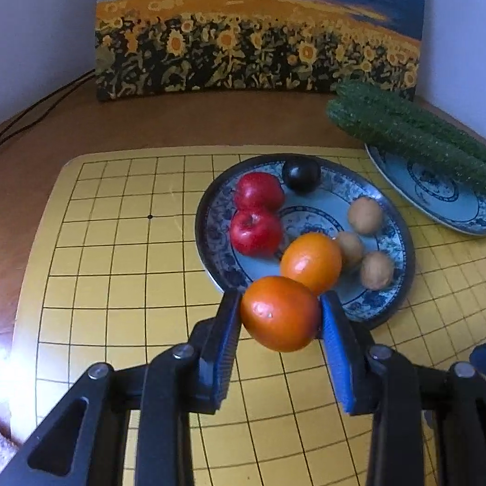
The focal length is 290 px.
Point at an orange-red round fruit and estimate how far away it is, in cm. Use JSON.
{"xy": [280, 312], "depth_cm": 10.2}
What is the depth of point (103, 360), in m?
0.12
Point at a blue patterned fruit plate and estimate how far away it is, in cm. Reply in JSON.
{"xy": [319, 211], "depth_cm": 20.7}
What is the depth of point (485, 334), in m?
0.16
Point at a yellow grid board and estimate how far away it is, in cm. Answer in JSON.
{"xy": [118, 287], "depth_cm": 14.5}
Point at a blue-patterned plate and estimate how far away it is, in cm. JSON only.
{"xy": [446, 201], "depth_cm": 24.9}
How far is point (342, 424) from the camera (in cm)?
11.8
